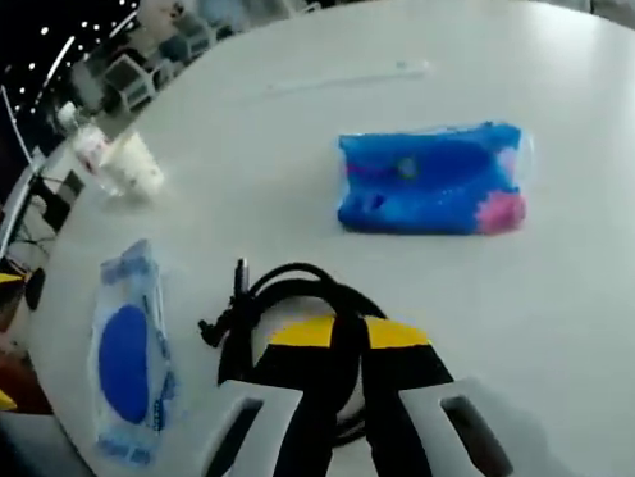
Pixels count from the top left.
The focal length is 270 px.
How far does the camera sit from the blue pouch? The blue pouch lies at roughly 18.4 cm from the camera.
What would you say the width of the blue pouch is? The real width of the blue pouch is roughly 6.8 cm.
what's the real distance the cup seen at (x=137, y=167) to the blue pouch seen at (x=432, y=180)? distance from the cup to the blue pouch is roughly 32.6 cm
